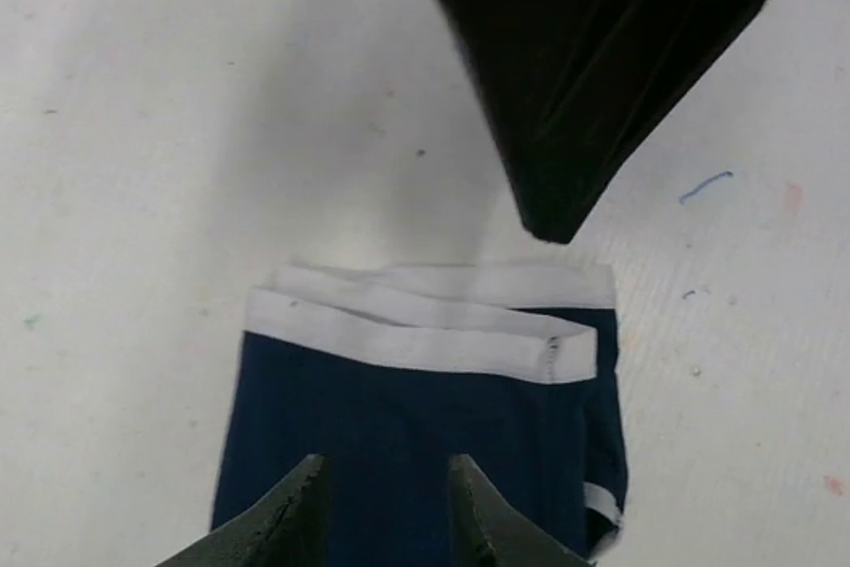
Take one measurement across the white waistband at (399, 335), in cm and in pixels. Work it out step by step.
Actual size ≈ 14.0 cm
Endpoints: (245, 317), (595, 360)
Size in the image = √((595 − 245)² + (360 − 317)²) = 353 px
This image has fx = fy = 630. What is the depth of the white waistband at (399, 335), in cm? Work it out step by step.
Depth = focal length × actual size / size in the image = 630 × 14.0 / 353 = 25.0 cm
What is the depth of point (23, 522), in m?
0.249
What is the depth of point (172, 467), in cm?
25.0
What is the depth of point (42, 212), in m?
0.253
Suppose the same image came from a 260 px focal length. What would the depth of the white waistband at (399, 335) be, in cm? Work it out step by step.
Depth = focal length × actual size / size in the image = 260 × 14.0 / 353 = 10.3 cm
